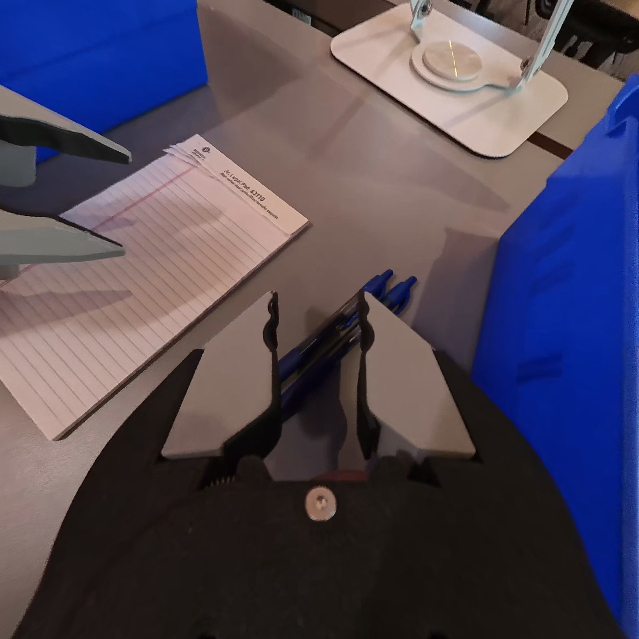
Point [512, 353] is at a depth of 13.5 centimetres.
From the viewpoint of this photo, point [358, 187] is 22.5 centimetres away.
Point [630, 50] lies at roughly 107.6 centimetres from the camera.
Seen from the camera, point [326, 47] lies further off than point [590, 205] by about 17.5 centimetres.
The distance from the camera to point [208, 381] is 8.0 centimetres.
